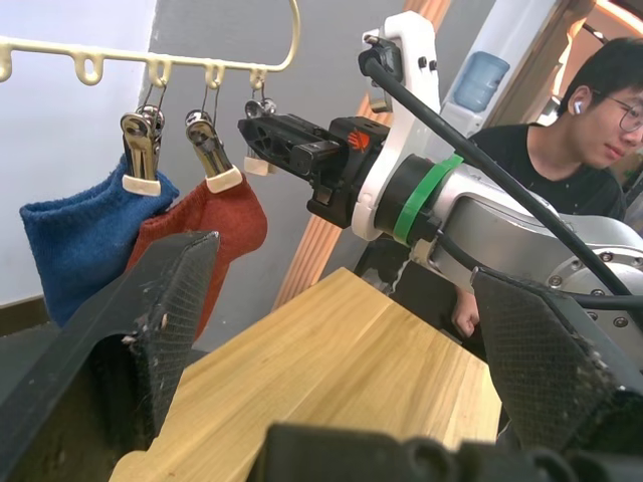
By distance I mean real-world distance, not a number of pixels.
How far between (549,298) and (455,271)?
0.449 ft

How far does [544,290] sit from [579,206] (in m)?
0.961

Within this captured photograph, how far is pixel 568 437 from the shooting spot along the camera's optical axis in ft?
0.217

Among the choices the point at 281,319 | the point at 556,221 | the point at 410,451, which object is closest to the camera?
the point at 410,451

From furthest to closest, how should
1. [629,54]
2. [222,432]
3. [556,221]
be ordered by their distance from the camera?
[629,54], [222,432], [556,221]

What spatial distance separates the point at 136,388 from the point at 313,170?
0.164m

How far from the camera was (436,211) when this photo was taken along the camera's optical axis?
0.209 metres

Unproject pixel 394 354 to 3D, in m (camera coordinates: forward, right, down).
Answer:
(0.500, 0.096, 0.151)

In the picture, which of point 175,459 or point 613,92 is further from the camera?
point 613,92

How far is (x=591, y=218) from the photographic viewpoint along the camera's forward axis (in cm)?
20.7

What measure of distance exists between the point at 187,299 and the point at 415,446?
5.1 centimetres

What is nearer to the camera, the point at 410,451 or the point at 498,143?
the point at 410,451

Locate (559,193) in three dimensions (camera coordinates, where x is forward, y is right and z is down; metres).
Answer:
(0.875, 0.544, -0.100)

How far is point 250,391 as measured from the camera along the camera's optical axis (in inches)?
14.95

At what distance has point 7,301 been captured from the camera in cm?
85.4

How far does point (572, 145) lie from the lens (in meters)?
0.834

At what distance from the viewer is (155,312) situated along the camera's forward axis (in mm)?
64

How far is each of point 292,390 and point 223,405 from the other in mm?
73

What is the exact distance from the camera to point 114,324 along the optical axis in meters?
0.061

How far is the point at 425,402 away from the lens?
17.18 inches

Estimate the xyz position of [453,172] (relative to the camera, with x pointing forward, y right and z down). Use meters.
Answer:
(0.208, 0.071, -0.035)

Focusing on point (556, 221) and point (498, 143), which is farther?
point (498, 143)

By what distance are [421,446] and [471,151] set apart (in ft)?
0.471
